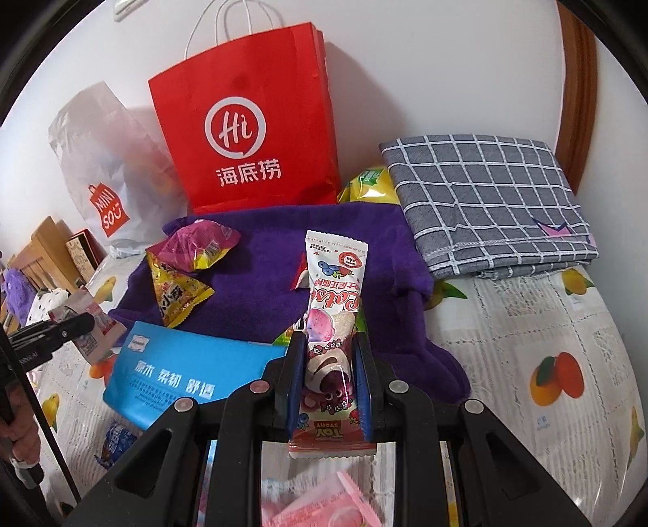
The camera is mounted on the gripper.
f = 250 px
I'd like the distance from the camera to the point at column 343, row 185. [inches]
Close to 16.1 inches.
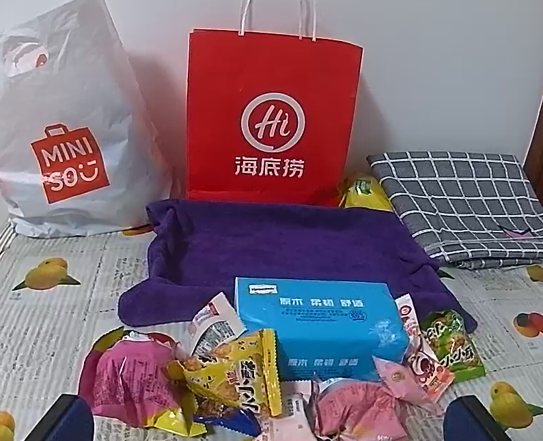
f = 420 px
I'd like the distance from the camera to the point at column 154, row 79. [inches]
Close to 23.4 inches.
